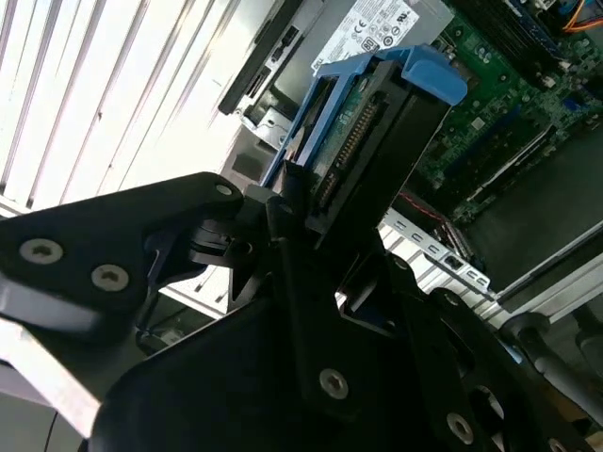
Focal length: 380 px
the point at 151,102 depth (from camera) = 46.2 centimeters
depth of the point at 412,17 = 26.4 centimeters
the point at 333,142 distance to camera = 14.1 centimeters
